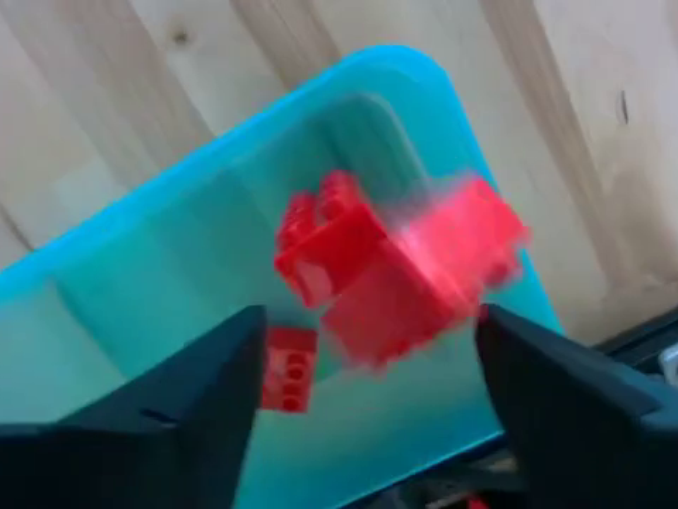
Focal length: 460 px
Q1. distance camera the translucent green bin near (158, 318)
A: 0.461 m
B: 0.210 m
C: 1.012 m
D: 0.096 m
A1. B

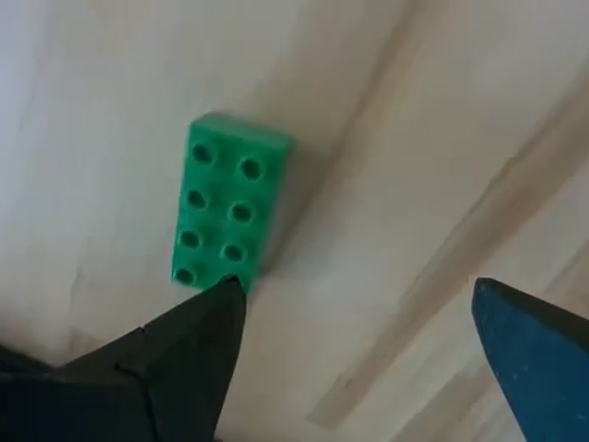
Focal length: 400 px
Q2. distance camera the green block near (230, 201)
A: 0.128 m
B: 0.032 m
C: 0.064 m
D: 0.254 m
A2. A

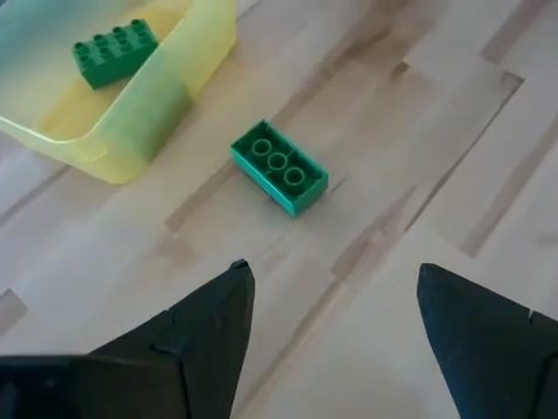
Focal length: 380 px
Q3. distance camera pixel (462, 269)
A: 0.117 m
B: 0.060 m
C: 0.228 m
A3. C

